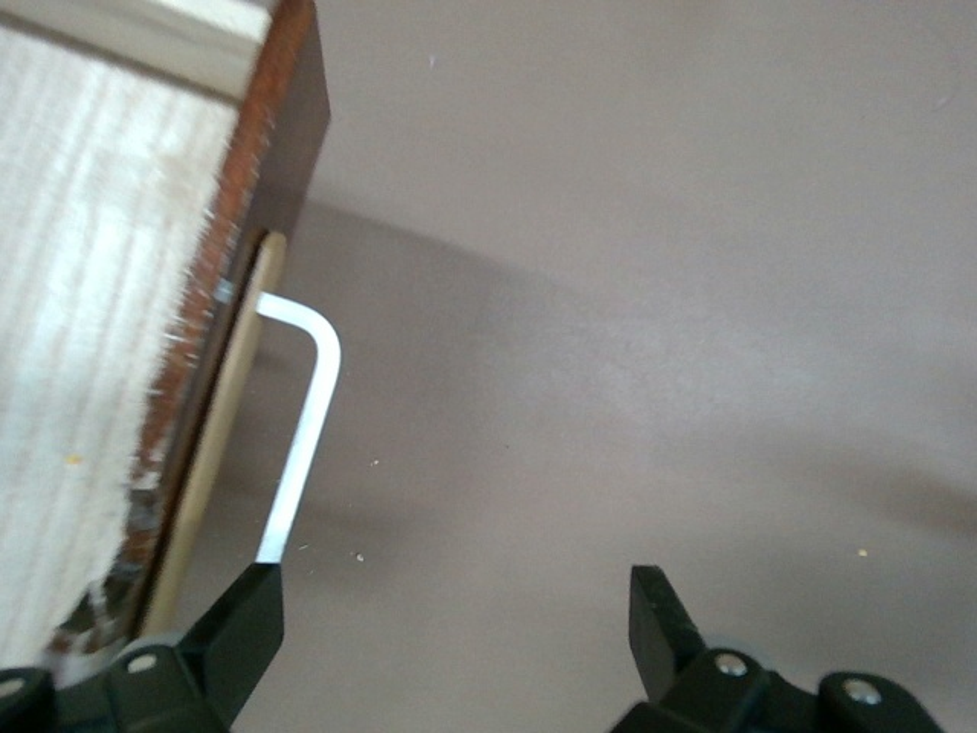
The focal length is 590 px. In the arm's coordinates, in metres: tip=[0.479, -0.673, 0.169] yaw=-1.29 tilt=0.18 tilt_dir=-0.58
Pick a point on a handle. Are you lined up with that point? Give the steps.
Handle: at (306, 428)
Spot straight below the gripper: (433, 491)
Offset right in the image ≈ -0.046 m
Offset up in the image ≈ 0.047 m
Image right, in the arm's axes = (cos(yaw), sin(yaw)) = (cos(-1.29), sin(-1.29)) = (0.277, -0.961)
Image up, in the arm's axes = (-sin(yaw), cos(yaw)) = (0.961, 0.277)
Move = offset right × image right + offset up × image up = -0.046 × (0.277, -0.961) + 0.047 × (0.961, 0.277) = (0.032, 0.057) m
Goal = tip + move = (0.479, -0.673) + (0.032, 0.057) = (0.511, -0.616) m
Length of the move = √(0.032² + 0.057²) = 0.065 m
Lined up (within 0.02 m)? 0.065 ≥ 0.02, so no
